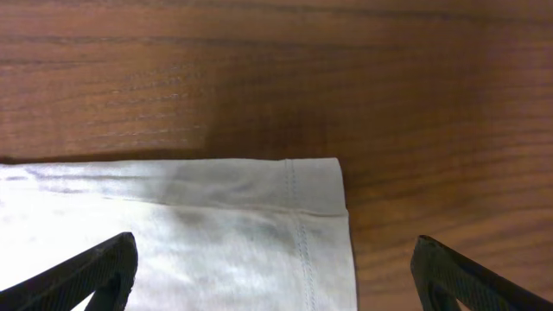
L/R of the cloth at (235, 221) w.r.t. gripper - left
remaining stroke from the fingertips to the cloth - 1.0 in
